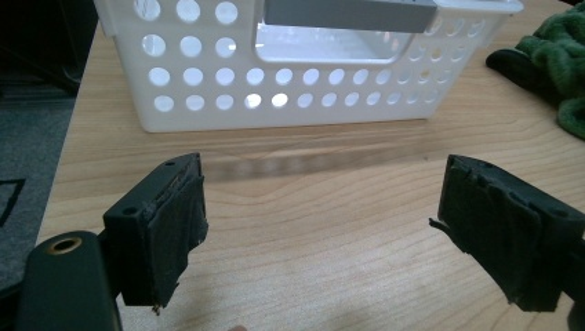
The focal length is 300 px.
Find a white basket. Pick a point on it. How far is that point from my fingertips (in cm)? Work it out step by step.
Where the fingertips would meet: at (318, 185), depth ~ 11.4 cm
White basket: at (226, 72), depth ~ 14.5 cm
Forward = object depth - fingertip depth = 14.5 - 11.4 = 3.1 cm
Right of the fingertips ~ -4.2 cm
Down from the fingertips ~ -5.3 cm
Distance = sqrt(forward**2 + right**2 + down**2) = sqrt(3.1**2 + (-4.2)**2 + (-5.3)**2) = 7.4 cm
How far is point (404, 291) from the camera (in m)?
0.13
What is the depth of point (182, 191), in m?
0.08
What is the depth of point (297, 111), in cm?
17.7
